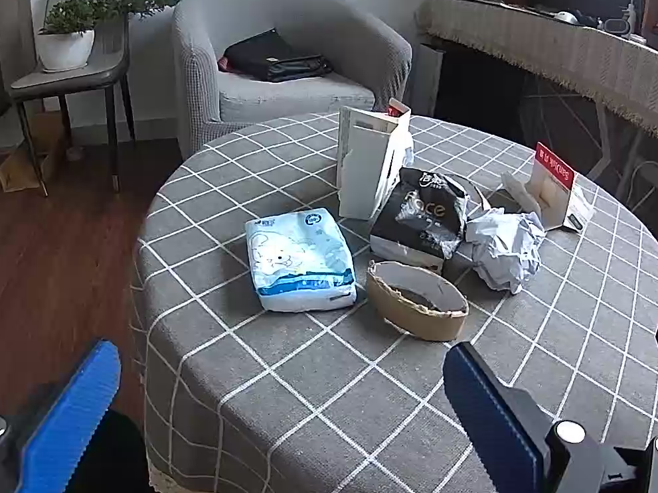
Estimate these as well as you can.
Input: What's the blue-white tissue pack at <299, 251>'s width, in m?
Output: 0.059 meters.
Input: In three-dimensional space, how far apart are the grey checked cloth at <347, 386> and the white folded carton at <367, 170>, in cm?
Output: 14.9 centimeters.
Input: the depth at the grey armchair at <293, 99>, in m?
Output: 1.125 meters.
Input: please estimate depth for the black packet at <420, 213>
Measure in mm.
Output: 261 millimeters.
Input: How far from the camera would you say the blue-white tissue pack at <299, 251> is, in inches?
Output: 9.6 inches.
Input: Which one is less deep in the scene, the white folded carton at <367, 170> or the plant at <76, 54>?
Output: The white folded carton.
